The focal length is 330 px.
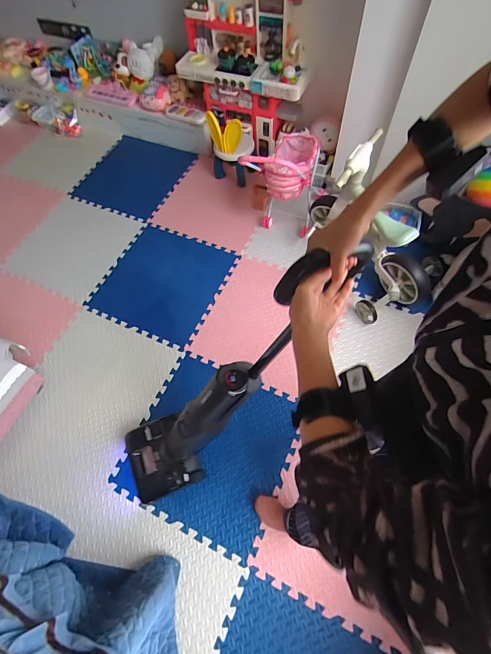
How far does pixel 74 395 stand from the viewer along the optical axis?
4.480 ft

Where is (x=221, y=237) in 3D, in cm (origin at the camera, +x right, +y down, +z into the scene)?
(-13.3, -49.1, 179.2)

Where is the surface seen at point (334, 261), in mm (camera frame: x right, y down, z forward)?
(129, -95, 478)

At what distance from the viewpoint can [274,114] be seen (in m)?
1.711

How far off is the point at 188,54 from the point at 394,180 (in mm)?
1740

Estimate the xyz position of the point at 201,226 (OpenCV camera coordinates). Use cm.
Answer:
(-23.6, -54.3, 177.5)

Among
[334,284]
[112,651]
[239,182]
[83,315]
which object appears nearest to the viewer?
[334,284]

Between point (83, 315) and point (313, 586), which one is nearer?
point (313, 586)

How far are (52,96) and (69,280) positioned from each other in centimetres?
123.4

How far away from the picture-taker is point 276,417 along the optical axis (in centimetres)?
130.1

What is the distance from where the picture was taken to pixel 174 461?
1.164 m

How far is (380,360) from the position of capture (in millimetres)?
650

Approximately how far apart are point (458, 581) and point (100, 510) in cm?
128.4

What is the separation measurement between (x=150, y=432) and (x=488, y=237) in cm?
116.4

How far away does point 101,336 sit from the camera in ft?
4.902

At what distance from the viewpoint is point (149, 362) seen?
1.428m

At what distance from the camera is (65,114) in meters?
1.993

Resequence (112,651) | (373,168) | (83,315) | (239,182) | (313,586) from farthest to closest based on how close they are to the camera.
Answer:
(239,182) > (83,315) > (373,168) > (313,586) > (112,651)

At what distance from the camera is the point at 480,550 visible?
193 millimetres

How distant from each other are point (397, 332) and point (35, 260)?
1.771 m

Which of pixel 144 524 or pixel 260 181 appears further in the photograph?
pixel 260 181

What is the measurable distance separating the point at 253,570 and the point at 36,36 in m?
2.918
